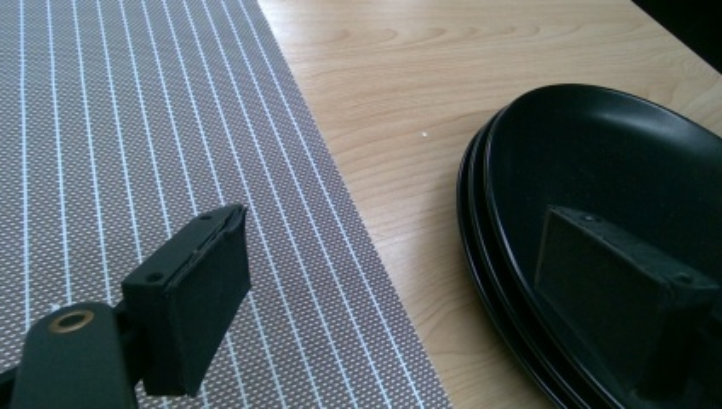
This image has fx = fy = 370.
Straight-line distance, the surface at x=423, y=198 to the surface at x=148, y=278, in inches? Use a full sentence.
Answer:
The segment joining the surface at x=423, y=198 and the surface at x=148, y=278 has a length of 6.4 in.
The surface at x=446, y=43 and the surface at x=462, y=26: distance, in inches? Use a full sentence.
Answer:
Going straight from the surface at x=446, y=43 to the surface at x=462, y=26 covers 1.5 in.
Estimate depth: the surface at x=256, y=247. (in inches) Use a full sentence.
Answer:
In camera coordinates, the surface at x=256, y=247 has a depth of 6.7 in.
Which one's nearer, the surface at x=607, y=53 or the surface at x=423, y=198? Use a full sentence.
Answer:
In the depth comparison of the surface at x=607, y=53 and the surface at x=423, y=198, the closer one is the surface at x=423, y=198.
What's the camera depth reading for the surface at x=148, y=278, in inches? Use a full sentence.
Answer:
The camera sees the surface at x=148, y=278 at a depth of 2.6 in.
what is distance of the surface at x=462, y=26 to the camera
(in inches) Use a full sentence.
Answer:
Seen from the camera, the surface at x=462, y=26 lies at a depth of 13.0 in.
